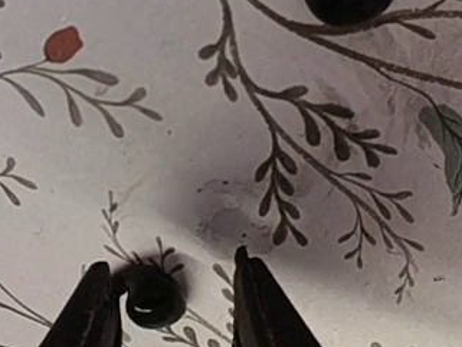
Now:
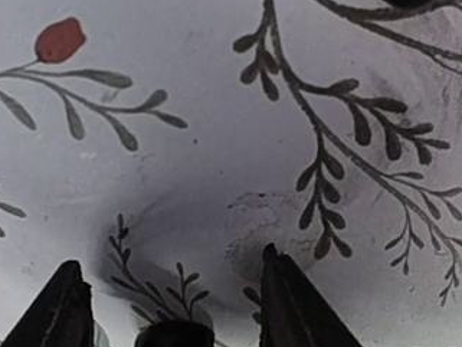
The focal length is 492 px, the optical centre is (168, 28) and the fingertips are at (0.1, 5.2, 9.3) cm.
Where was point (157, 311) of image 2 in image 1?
[141, 277]
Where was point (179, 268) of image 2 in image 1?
[158, 241]
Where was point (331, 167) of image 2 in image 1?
[285, 163]
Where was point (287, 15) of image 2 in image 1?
[243, 28]
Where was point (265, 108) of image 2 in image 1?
[226, 107]
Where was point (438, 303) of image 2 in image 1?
[394, 299]
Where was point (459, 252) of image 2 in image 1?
[412, 253]
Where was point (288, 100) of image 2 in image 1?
[245, 101]
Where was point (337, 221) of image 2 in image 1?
[292, 211]
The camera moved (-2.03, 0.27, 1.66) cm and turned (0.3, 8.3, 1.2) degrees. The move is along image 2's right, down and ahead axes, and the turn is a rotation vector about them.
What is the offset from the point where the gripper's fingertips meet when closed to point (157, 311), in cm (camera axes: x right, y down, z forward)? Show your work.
Match in image 1: (141, 277)
Lens distortion: significant, but it mostly cancels in the depth
With the camera's turn undone = (141, 277) rotated by (-0.3, -8.3, -1.2) degrees = (74, 286)
Shift in x = 74 - 157 = -83 px
Pixels from centre = 74 - 168 = -94 px
Depth = (focal length * move right - pixels from centre * move ahead) / shift = (492 * (-2.03) - (-94) * 1.66) / (-83) = (-998.76 - (-156.04)) / (-83) = -842.72 / (-83) = 10.2 cm
Right of the camera: about -0.3 cm
Down from the camera: about 6.6 cm
Offset = (right, down, depth) - fingertips = (-0.3, 6.6, 10.2) - (0.1, 5.2, 9.3) = (-0.4, 1.4, 0.9) cm
Would the fingertips close on that exact spot? maybe
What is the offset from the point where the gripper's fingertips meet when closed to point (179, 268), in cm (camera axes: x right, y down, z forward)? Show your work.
Match in image 1: (158, 241)
Lens distortion: significant, but it mostly cancels in the depth
With the camera's turn undone = (158, 241) rotated by (-0.3, -8.3, -1.2) degrees = (90, 248)
Shift in x = 90 - 179 = -89 px
Pixels from centre = 90 - 168 = -78 px
Depth = (focal length * move right - pixels from centre * move ahead) / shift = (492 * (-2.03) - (-78) * 1.66) / (-89) = (-998.76 - (-129.48)) / (-89) = -869.28 / (-89) = 9.8 cm
Right of the camera: about 0.2 cm
Down from the camera: about 5.2 cm
Offset = (right, down, depth) - fingertips = (0.2, 5.2, 9.8) - (0.1, 5.2, 9.3) = (0.1, 0.0, 0.5) cm
Would the fingertips close on that exact spot? yes
